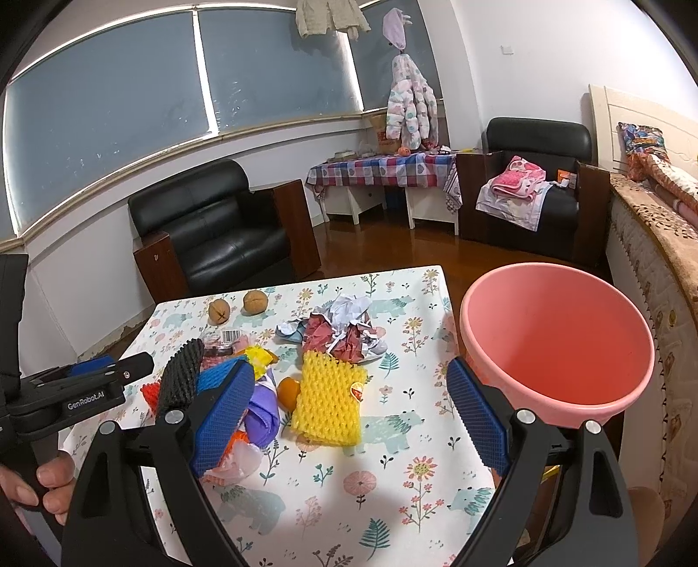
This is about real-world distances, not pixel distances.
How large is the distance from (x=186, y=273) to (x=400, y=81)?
6.045ft

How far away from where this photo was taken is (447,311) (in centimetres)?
29.5

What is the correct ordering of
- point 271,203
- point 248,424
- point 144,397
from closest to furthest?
1. point 248,424
2. point 144,397
3. point 271,203

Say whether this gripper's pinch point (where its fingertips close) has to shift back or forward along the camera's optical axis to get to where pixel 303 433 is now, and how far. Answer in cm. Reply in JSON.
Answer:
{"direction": "forward", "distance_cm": 4.8}

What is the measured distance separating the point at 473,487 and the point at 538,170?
1.683 metres

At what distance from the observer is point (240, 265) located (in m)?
1.161

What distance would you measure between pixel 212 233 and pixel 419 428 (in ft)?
5.108

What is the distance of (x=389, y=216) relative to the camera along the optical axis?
2.213 meters

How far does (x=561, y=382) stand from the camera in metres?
0.288

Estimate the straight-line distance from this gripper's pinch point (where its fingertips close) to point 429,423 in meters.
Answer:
0.109

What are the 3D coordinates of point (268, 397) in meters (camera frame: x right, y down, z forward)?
(-0.072, 0.096, 0.215)

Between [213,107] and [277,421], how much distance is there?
6.684ft

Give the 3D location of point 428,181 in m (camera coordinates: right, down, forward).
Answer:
(0.486, -0.667, 1.547)

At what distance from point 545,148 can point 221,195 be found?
213.4cm

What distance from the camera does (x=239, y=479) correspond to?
16.3 centimetres

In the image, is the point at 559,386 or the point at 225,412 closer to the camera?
the point at 225,412

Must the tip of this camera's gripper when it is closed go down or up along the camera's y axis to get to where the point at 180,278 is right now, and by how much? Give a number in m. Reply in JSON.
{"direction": "up", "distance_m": 0.074}

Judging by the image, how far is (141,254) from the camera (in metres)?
0.832

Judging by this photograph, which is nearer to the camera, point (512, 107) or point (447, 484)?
point (447, 484)

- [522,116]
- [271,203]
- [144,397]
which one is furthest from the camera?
[522,116]

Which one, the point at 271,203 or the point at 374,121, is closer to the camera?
the point at 271,203

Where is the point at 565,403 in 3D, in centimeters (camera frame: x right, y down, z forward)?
(14.5, 7.8, 12.5)

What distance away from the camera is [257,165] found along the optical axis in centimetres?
180.9

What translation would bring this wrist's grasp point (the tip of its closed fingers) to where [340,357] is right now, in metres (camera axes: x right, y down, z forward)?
(-0.011, 0.029, 0.118)

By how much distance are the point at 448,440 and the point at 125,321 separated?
79.00 inches

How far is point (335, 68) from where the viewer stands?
6.508ft

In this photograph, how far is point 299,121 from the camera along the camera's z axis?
191.1 cm
